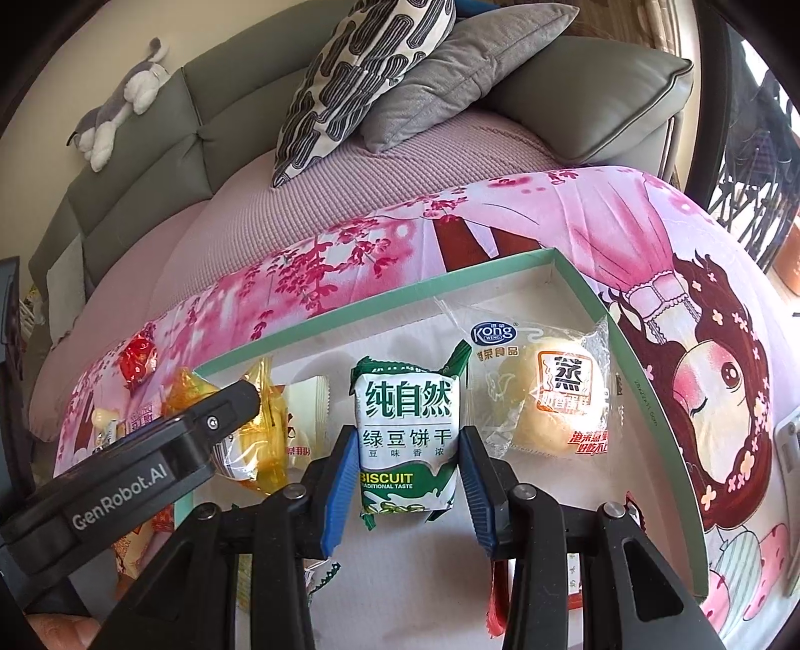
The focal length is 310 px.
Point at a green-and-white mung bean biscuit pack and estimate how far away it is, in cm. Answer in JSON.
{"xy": [406, 405], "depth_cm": 11.5}
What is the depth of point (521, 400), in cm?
11.3
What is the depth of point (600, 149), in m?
0.259
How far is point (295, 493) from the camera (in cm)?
7.8
